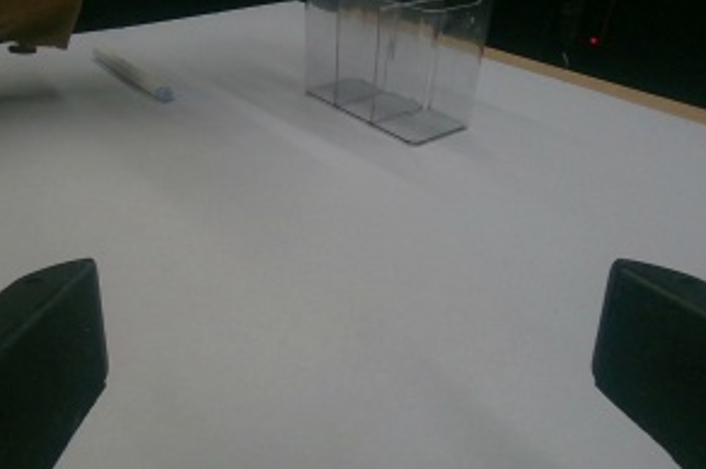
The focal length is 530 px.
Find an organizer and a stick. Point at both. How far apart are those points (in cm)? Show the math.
Organizer: at (402, 47), depth: about 34.0 cm
Stick: at (134, 73), depth: about 44.6 cm
Offset across the image: about 20.7 cm
Depth offset = 44.6 - 34.0 = 10.6 cm
Distance = sqrt(offset across the image^2 + depth offset^2) = sqrt(20.7^2 + 10.6^2) = 23.3 cm
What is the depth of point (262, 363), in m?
0.203
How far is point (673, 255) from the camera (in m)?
0.261
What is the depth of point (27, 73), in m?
0.473
